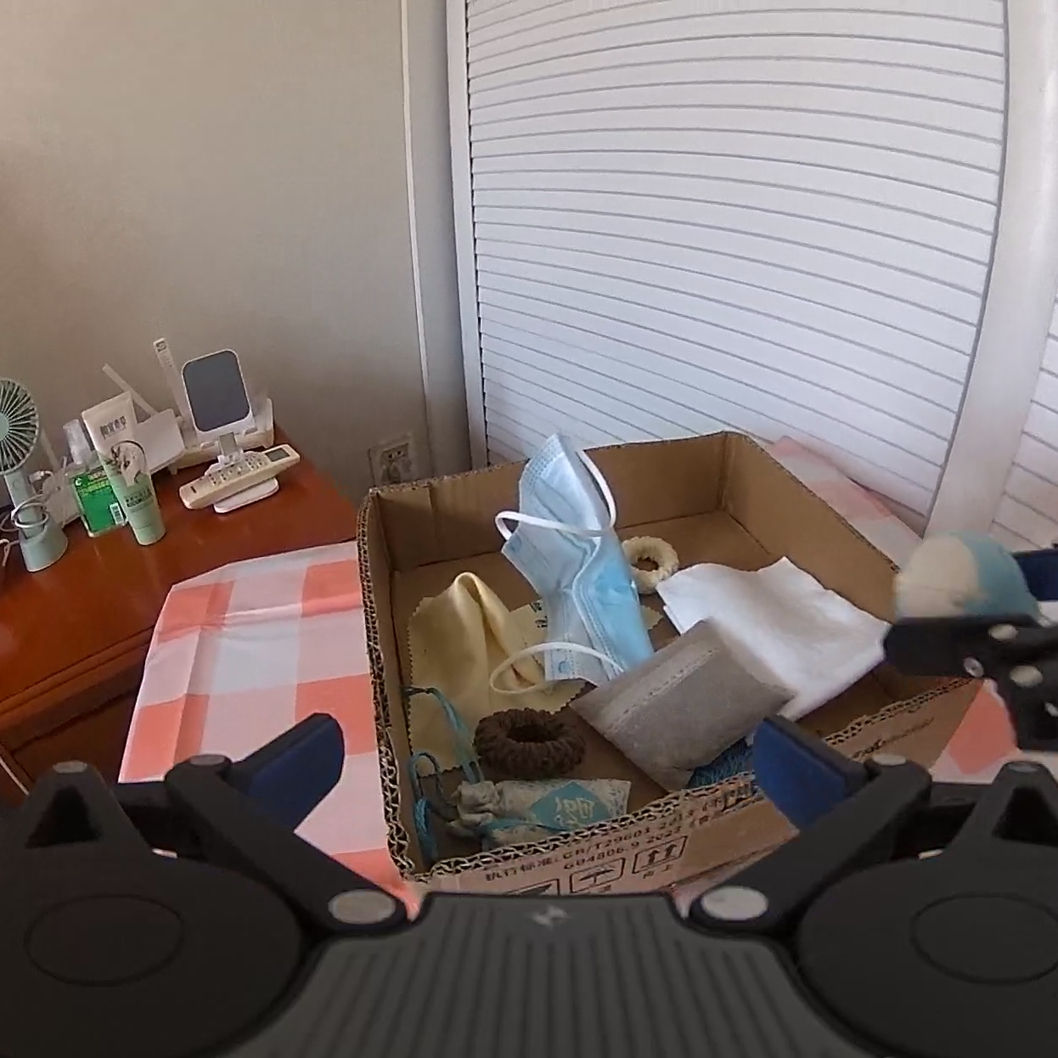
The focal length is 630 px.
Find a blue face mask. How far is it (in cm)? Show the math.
Pixel: (582, 570)
Opposite edges: (537, 450), (601, 682)
Apparent span = √((601 − 537)² + (682 − 450)²) = 241 px
Actual span ≈ 11.7 cm
Depth = focal length × actual span / apparent span = 630 × 11.7 / 241 = 30.6 cm
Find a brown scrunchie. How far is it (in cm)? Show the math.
Pixel: (531, 741)
Opposite edges: (474, 744), (585, 744)
Apparent span = 585 − 474 = 111 px
Actual span ≈ 4.7 cm
Depth = focal length × actual span / apparent span = 630 × 4.7 / 111 = 26.7 cm
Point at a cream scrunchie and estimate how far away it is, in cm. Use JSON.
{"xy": [651, 561], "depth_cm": 39.7}
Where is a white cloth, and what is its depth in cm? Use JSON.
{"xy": [777, 612], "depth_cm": 33.0}
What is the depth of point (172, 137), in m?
0.555
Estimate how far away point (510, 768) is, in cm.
25.4
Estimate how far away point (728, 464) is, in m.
0.427
